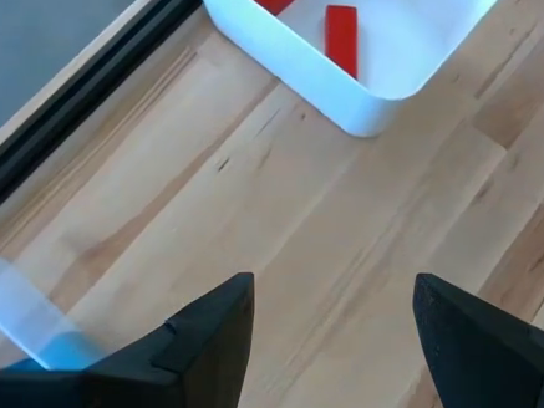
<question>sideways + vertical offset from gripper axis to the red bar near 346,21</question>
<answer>Right: 2.3 cm; up: 9.8 cm.</answer>
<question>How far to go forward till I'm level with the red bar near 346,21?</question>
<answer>About 26.0 cm.</answer>
